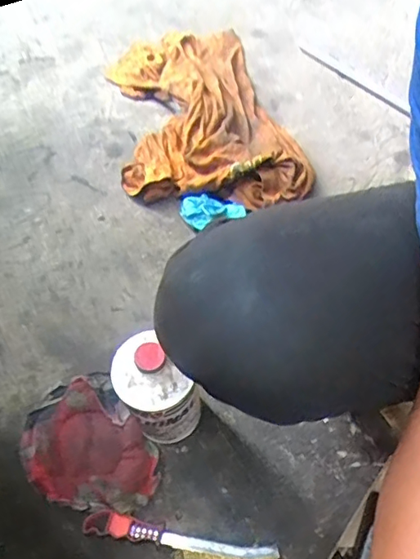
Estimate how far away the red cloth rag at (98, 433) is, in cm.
68.0
